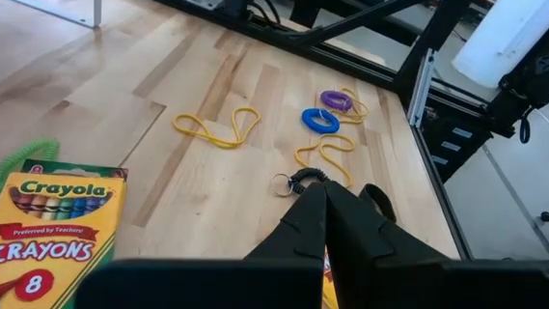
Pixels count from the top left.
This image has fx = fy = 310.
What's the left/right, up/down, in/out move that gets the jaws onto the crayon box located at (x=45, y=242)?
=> 17.0 cm to the left; 7.4 cm down; 6.6 cm forward
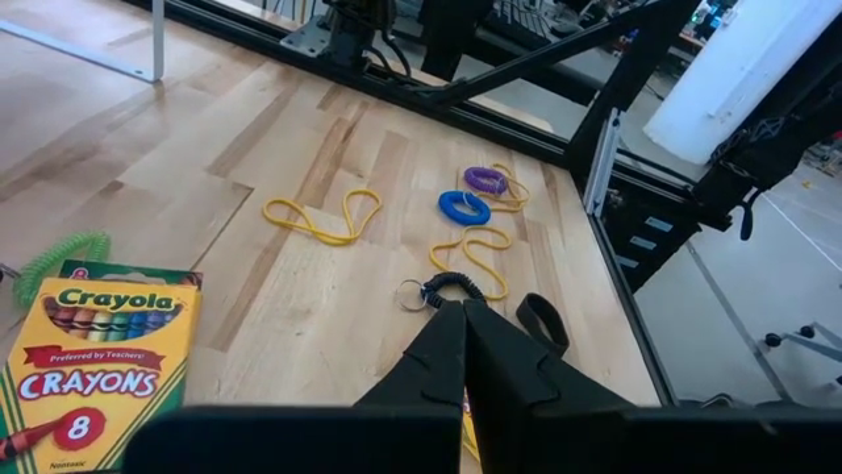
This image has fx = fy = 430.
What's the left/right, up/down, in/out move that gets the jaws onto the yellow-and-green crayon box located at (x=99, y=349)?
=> 16.9 cm to the left; 6.4 cm down; 7.8 cm forward
